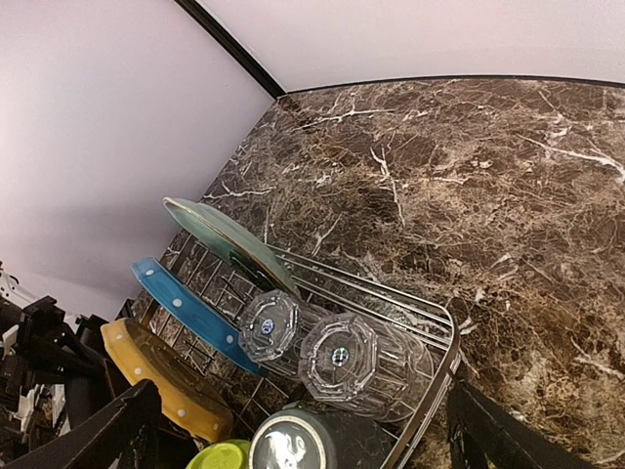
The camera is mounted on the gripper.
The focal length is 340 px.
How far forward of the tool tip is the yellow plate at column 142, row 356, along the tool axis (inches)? The yellow plate at column 142, row 356: 5.6 inches.
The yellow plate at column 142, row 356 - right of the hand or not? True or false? false
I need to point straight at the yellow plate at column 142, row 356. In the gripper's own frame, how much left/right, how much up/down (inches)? Shift 6.2 inches to the left and 5.5 inches down.
